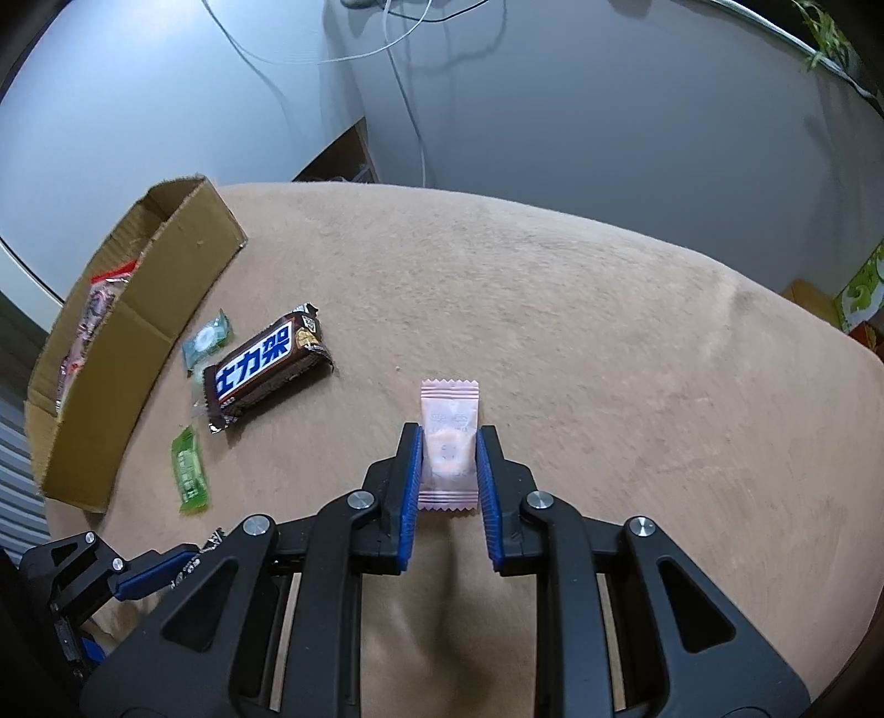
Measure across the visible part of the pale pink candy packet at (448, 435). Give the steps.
True size: about 5.2 cm
Edge pixels: (448, 510), (449, 379)
Size in the image = sqrt((449 - 448)^2 + (510 - 379)^2) = 131 px
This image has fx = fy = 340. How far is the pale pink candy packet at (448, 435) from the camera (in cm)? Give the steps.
Distance = focal length * true size / size in the image = 340 * 5.2 / 131 = 13.5 cm
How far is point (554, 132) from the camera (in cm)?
46.8
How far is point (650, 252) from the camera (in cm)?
16.4
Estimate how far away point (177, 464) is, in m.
0.14
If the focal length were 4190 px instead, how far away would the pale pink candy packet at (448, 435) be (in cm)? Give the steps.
Distance = focal length * true size / size in the image = 4190 * 5.2 / 131 = 166.3 cm
